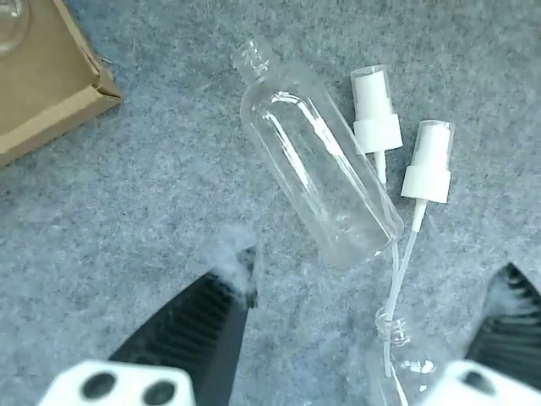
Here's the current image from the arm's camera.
(1) Report the point-to-point distance between the bottle at (314, 164) and the spot at (461, 202). Use centimeters.
Solution: 8.9 centimetres
(2) Need depth of the bottle at (314, 164) from the camera. Use centimeters.
Solution: 20.4 centimetres
(3) Distance of the spot at (472, 256) from camera < 40 centimetres? Write 1 for yes and 0 for no.
Solution: 1
